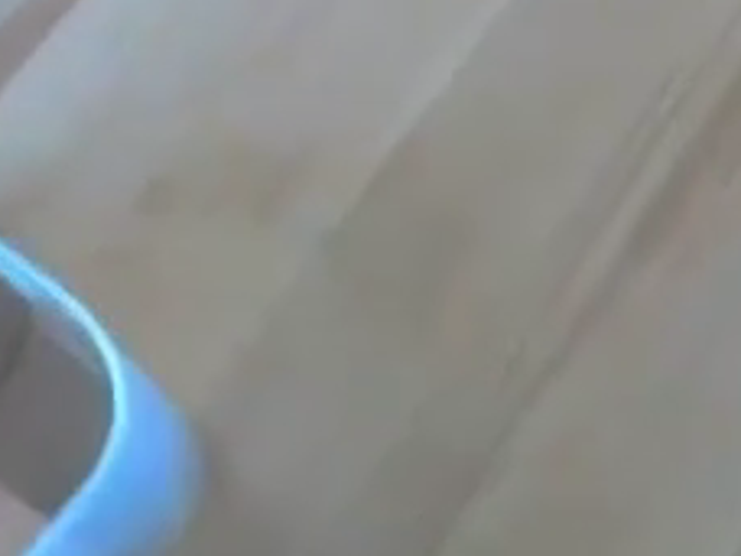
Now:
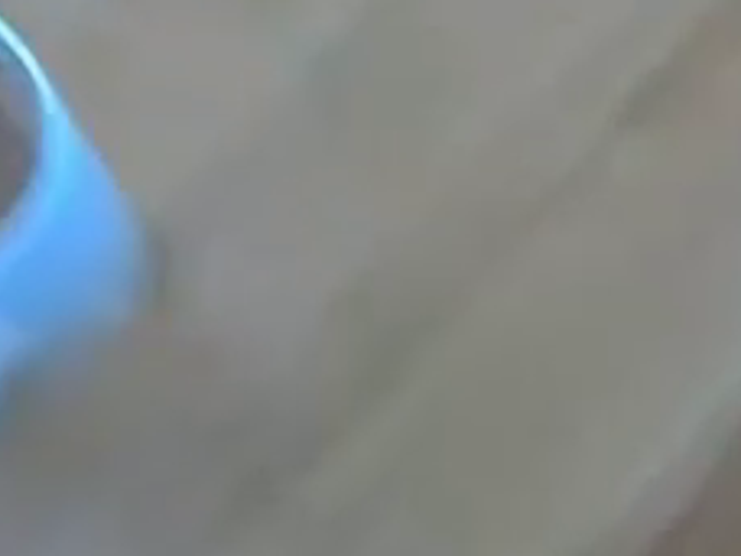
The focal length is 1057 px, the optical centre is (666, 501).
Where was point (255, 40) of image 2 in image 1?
[273, 232]
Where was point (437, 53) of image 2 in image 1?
[445, 216]
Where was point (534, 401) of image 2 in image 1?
[586, 535]
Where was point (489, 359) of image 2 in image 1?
[537, 501]
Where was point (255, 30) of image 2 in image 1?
[271, 223]
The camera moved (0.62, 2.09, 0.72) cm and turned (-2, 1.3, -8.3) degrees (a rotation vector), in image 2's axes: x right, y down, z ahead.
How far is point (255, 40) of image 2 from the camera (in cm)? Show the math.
In image 1: (273, 232)
Lens distortion: small
Without the rotation = (273, 232) rotated by (2, -1.3, 8.3) degrees = (288, 133)
Shift in y = 133 − 40 = 93 px
Pixels from centre = 133 − 501 = -368 px
Depth = (focal length × move down − pixels from centre × move ahead) ÷ shift = (1057 × 2.09 − (-368) × 0.72) ÷ 93 = (2209.13 − (-264.96)) ÷ 93 = 2474.09 ÷ 93 = 26.6 cm
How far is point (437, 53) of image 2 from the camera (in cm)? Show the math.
In image 1: (445, 216)
Lens distortion: small
Without the rotation = (445, 216) rotated by (2, -1.3, 8.3) degrees = (464, 143)
Shift in y = 143 − 53 = 90 px
Pixels from centre = 143 − 501 = -358 px
Depth = (focal length × move down − pixels from centre × move ahead) ÷ shift = (1057 × 2.09 − (-358) × 0.72) ÷ 90 = (2209.13 − (-257.76)) ÷ 90 = 2466.89 ÷ 90 = 27.4 cm
